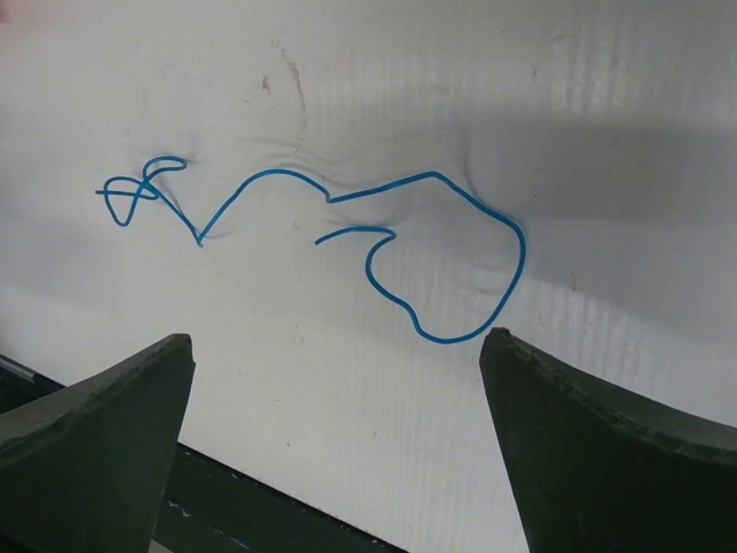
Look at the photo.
Work out how far the spot at (478, 143) is from the camera's viewpoint. (Unit: mm)
around 172 millimetres
Tell me the distance between the camera and the spot at (407, 112). (Unit: mm)
around 180 millimetres
I want to know how far the spot at (311, 116) is from the camera. (Unit: mm)
around 199 millimetres
What's the range from the camera to the spot at (369, 266) in mm?
around 211 millimetres
How far is the spot at (534, 206) from where the picture was taken in mm?
around 170 millimetres
depth from camera for the spot at (576, 427)
(Unit: mm)
around 92 millimetres
Less than 80 millimetres between the lens and the spot at (431, 104)?
no
